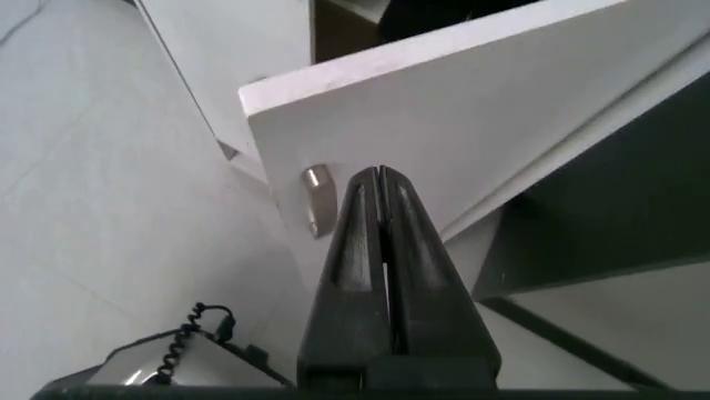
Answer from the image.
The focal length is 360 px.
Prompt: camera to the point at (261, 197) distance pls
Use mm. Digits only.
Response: 999

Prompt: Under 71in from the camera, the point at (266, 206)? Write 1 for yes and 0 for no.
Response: 1

